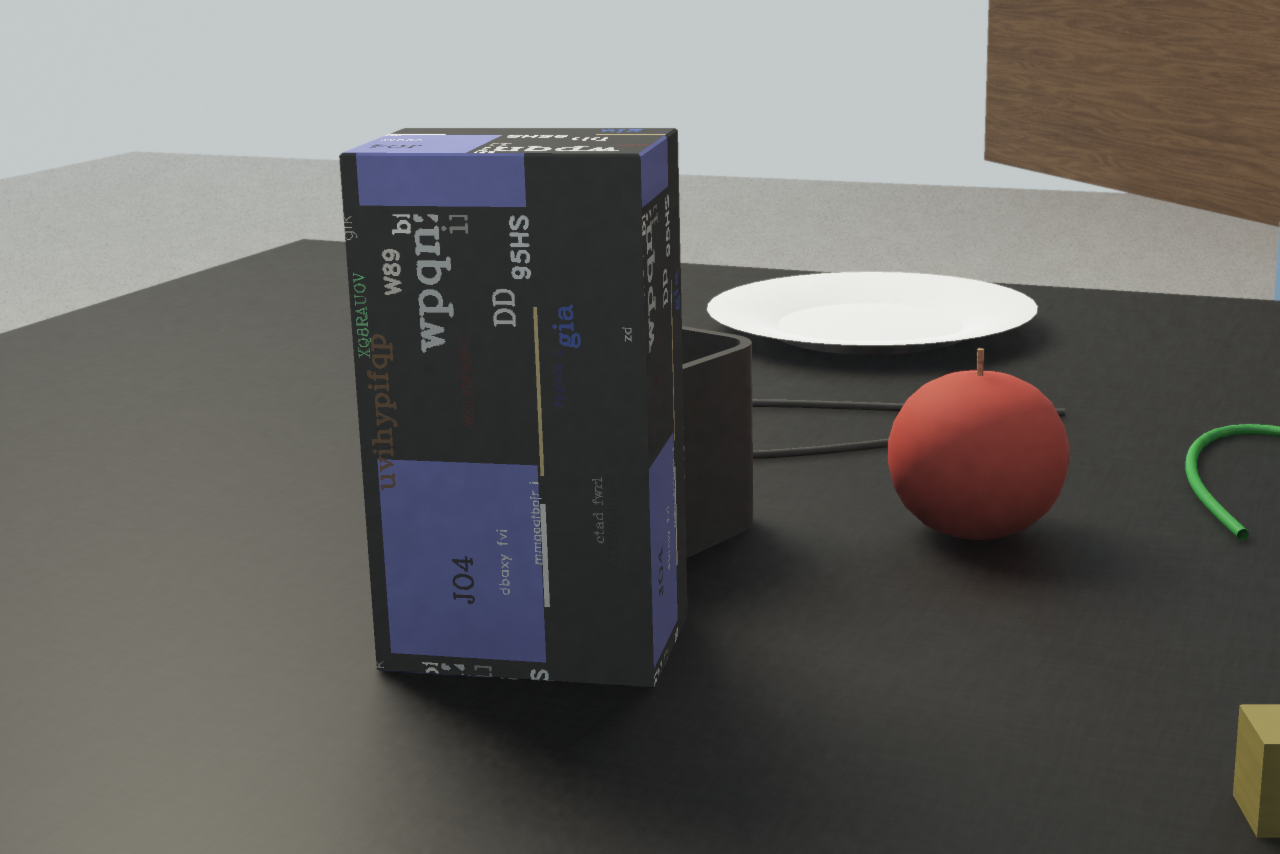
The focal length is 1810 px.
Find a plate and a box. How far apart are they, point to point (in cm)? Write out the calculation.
Plate: pixel (872, 311), depth ≈ 105.4 cm
Box: pixel (520, 399), depth ≈ 55.5 cm
Difference in the image plane ≈ 18.2 cm
Depth difference = 105.4 − 55.5 = 49.9 cm
Distance = √(difference in the image plane² + depth difference²) = √(18.2² + 49.9²) = 53.1 cm
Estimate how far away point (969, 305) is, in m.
1.042
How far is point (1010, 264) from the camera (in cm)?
435.8
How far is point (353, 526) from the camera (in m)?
0.729
